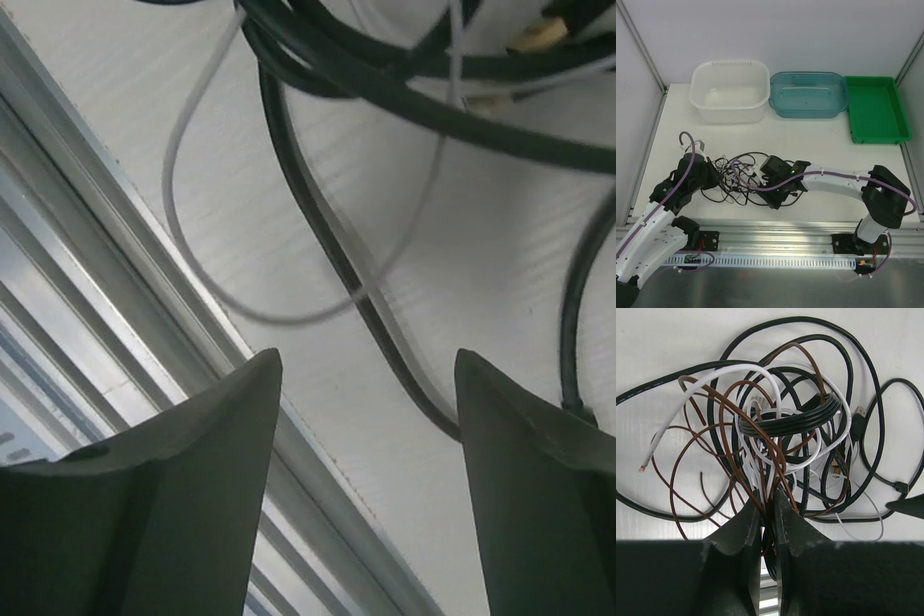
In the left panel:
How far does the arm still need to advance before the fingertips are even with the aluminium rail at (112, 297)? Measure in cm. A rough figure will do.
5 centimetres.
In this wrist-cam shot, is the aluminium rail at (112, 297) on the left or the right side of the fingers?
Left.
